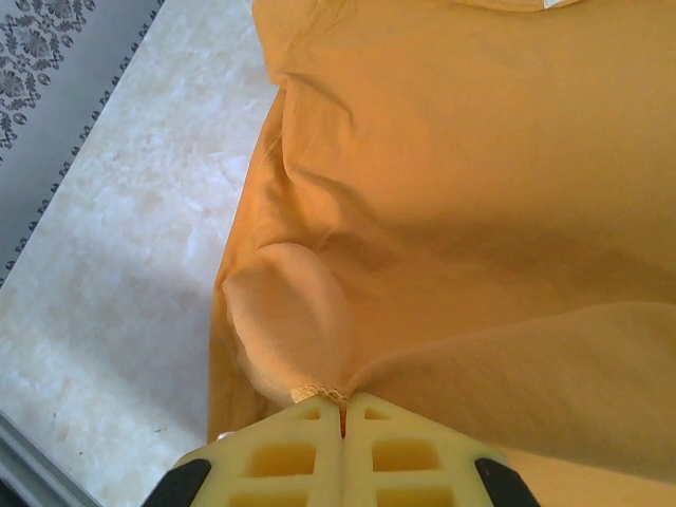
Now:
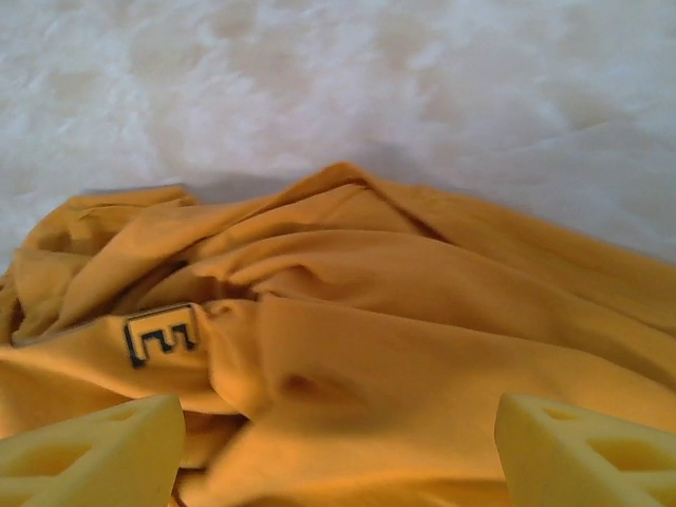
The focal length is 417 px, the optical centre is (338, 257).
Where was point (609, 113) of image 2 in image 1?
out of view
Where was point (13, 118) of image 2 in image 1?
[211, 98]
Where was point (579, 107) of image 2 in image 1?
out of view
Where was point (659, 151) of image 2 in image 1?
out of view
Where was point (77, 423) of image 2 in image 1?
on the gripper
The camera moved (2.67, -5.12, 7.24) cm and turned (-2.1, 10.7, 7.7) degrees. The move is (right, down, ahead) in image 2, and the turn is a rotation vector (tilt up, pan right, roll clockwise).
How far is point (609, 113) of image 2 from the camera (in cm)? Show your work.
Match in image 1: out of view, so can't triangulate
Estimated depth: about 24.1 cm
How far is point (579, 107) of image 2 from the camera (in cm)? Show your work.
Match in image 1: out of view, so can't triangulate
Estimated depth: about 24.6 cm
